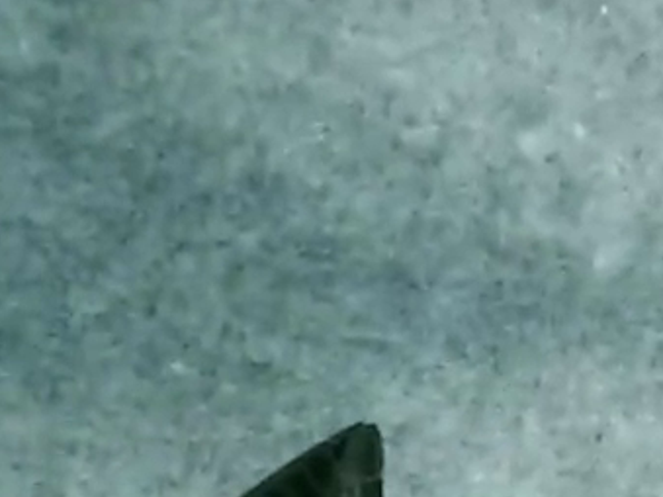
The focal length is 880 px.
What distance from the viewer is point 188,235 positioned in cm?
13.7

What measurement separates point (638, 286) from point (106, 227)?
81 millimetres

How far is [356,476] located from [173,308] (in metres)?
0.045

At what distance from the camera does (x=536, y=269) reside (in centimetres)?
13.2

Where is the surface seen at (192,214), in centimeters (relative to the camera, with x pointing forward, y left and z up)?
(13.6, 2.0, 0.5)

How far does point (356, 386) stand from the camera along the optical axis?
13.7 centimetres

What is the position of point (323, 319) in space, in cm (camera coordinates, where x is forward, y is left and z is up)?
(13.6, 0.1, -1.1)

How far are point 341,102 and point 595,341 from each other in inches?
2.10

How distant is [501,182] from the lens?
0.430 ft

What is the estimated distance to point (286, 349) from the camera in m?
0.137

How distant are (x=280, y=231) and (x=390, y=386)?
29mm

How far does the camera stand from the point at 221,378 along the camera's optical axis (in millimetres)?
139

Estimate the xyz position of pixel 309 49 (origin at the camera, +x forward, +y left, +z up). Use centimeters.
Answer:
(13.2, 0.3, 2.9)

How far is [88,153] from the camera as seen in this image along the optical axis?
0.137m

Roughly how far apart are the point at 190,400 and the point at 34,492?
0.092ft

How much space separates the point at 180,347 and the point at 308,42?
0.163ft

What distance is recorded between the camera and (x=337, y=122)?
133 millimetres

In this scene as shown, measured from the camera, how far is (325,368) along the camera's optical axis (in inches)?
5.39
